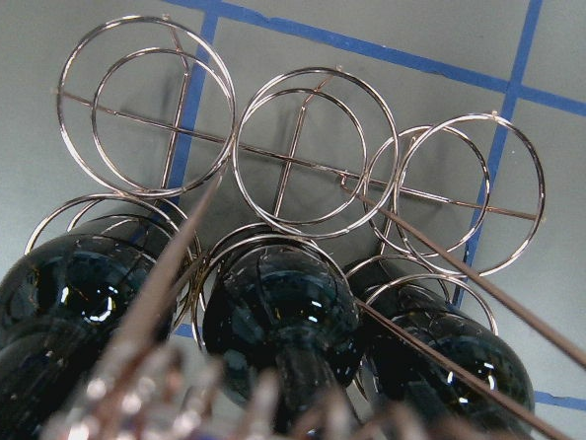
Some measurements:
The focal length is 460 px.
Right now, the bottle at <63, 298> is 3.8 inches from the gripper tips.
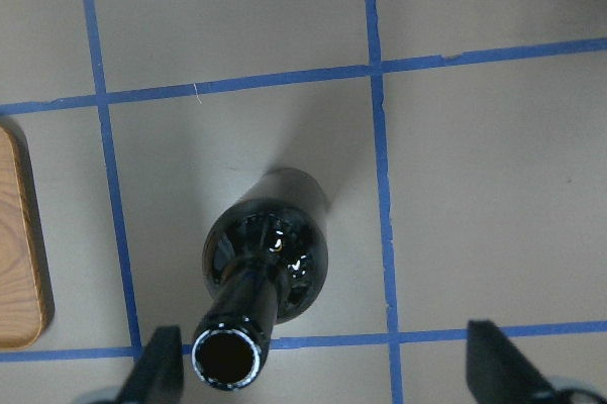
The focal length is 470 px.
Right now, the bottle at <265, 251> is 3.4 inches from the gripper tips.
